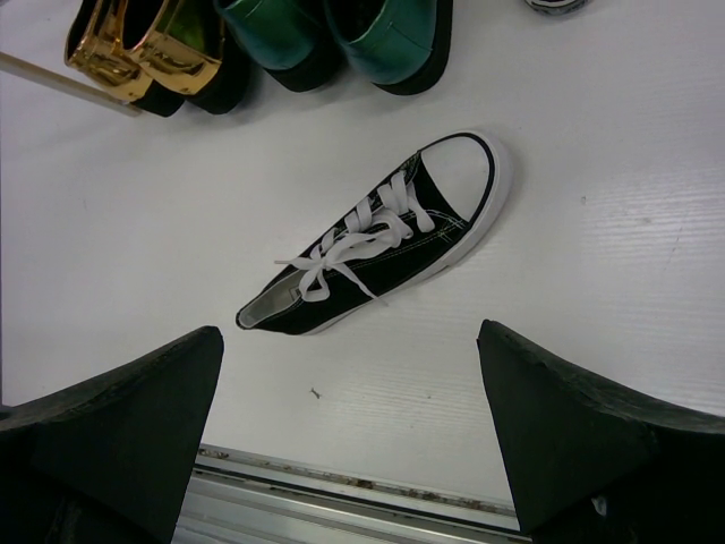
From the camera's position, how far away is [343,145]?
426 mm

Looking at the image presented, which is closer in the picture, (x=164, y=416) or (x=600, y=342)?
(x=164, y=416)

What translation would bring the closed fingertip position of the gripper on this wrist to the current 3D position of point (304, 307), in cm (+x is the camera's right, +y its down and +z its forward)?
(-4.6, 0.8, 22.9)

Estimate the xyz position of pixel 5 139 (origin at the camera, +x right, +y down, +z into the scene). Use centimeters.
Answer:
(-55.6, -20.9, 68.5)

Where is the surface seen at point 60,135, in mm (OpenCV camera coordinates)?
(-428, -197, 622)

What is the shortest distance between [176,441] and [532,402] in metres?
0.088

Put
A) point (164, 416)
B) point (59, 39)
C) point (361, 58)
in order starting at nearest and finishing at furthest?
point (164, 416) → point (361, 58) → point (59, 39)

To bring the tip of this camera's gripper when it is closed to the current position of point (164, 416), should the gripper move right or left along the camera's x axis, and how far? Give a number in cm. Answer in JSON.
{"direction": "left", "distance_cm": 4.3}

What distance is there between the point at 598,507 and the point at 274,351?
0.409 metres

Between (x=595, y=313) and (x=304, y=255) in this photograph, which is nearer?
(x=595, y=313)

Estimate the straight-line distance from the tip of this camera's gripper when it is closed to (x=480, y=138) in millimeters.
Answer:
237

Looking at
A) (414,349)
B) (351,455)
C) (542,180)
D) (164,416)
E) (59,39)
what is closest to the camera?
(164,416)

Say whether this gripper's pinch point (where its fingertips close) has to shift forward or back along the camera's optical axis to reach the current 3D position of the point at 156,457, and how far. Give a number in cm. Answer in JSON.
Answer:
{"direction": "back", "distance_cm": 4.7}

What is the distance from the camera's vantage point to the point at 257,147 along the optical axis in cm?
47.1

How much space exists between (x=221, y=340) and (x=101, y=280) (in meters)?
0.523

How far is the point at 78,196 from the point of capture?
1.980ft

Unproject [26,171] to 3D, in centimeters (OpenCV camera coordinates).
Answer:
(-50.4, -15.5, 66.0)

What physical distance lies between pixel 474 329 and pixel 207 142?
1.165 feet

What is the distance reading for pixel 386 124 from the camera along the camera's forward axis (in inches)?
16.04

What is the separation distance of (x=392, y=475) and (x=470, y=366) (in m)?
0.126

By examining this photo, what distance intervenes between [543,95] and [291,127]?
0.781 ft

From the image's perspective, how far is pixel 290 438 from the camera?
17.74 inches

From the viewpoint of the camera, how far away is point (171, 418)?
4.34 inches

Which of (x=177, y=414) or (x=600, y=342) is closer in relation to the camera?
(x=177, y=414)

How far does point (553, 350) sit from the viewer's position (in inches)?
13.59

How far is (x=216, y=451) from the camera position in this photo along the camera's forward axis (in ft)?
1.618

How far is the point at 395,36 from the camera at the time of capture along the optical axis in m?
0.316
